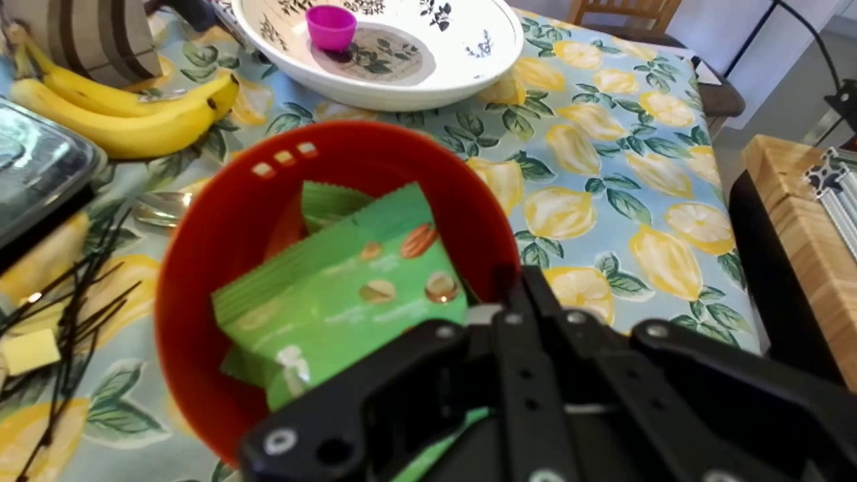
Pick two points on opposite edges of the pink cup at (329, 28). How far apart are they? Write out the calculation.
Physical size: about 5.5 cm
Opposite edges: (308, 28), (356, 28)
Apparent size = 356 - 308 = 48 px
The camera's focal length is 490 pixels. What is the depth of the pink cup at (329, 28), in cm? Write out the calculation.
Depth = focal length * physical size / apparent size = 490 * 5.5 / 48 = 56.1 cm
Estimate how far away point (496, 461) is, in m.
0.083
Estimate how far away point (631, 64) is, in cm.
73.7
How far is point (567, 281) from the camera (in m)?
0.445
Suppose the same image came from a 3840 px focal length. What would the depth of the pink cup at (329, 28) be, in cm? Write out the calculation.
Depth = focal length * physical size / apparent size = 3840 * 5.5 / 48 = 440.0 cm
